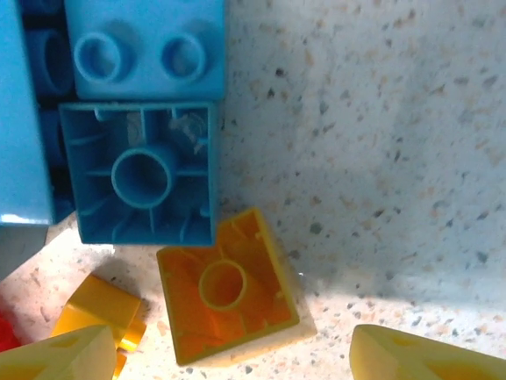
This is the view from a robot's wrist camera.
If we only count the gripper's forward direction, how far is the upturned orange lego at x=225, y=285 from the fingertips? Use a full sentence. The forward offset of the upturned orange lego at x=225, y=285 from the gripper's fingertips along the approach axis is 0.3in.
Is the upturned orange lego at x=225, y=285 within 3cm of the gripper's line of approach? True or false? True
